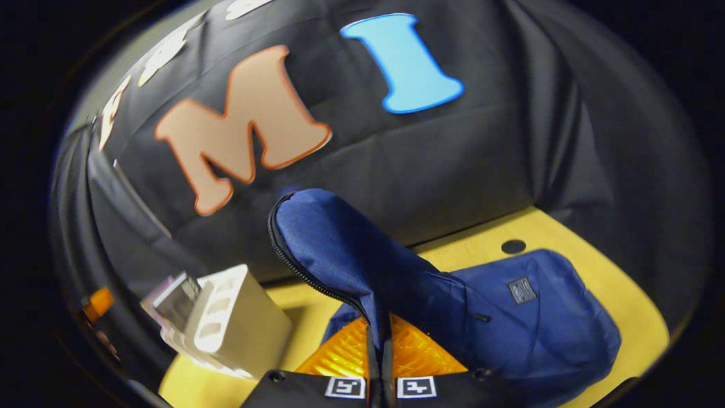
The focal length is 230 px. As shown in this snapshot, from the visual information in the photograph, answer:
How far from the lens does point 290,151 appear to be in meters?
0.423

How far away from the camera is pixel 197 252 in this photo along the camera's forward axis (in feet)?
1.633

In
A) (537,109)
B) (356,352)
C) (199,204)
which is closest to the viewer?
(356,352)

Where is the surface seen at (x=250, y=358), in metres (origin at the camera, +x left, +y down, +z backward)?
(0.222, 0.315, -0.277)

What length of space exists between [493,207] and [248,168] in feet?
1.846

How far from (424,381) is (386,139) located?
413 mm

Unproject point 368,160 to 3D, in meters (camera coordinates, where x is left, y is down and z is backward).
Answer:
(-0.010, -0.096, -0.424)

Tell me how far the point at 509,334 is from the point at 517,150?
41.9 centimetres

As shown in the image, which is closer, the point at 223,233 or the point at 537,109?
the point at 537,109

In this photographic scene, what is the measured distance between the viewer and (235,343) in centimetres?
26.9

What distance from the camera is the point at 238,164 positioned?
1.396 feet

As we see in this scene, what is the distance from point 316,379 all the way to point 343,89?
0.459 meters

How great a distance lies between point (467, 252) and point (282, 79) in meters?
0.563

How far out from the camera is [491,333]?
183mm

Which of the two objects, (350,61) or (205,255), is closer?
(350,61)

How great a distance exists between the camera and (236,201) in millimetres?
465

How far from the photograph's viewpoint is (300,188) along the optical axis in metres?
0.458

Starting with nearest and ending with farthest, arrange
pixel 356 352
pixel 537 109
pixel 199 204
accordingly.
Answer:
pixel 356 352, pixel 537 109, pixel 199 204

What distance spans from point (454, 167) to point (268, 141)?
383 millimetres

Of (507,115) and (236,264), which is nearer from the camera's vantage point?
(507,115)

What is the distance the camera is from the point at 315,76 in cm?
36.8

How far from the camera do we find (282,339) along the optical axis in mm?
393

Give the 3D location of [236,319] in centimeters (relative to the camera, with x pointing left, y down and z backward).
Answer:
(23.4, 22.6, -30.2)
